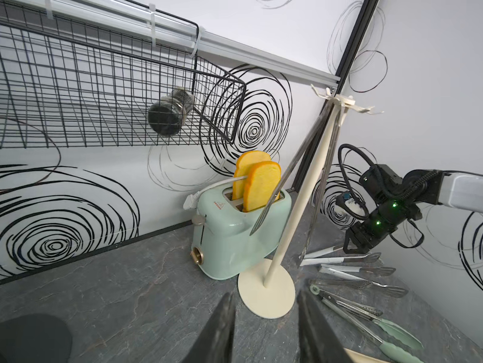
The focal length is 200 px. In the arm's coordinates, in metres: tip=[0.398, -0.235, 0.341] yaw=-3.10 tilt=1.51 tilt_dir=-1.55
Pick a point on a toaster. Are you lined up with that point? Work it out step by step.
Toaster: at (225, 251)
Where the gripper would land if lowered vertically: below the image
Offset right in the image ≈ -0.015 m
Offset up in the image ≈ 0.225 m
Image right, in the arm's axes = (cos(yaw), sin(yaw)) = (cos(-3.10), sin(-3.10)) = (-0.999, -0.042)
Image up, in the arm's axes = (-sin(yaw), cos(yaw)) = (0.042, -0.999)
Move = offset right × image right + offset up × image up = -0.015 × (-0.999, -0.042) + 0.225 × (0.042, -0.999) = (0.024, -0.224) m
Goal = tip + move = (0.398, -0.235) + (0.024, -0.224) = (0.422, -0.459) m
Length of the move = √(0.024² + (-0.224)²) = 0.225 m
Lined up (within 0.02 m)? 0.225 ≥ 0.02, so no
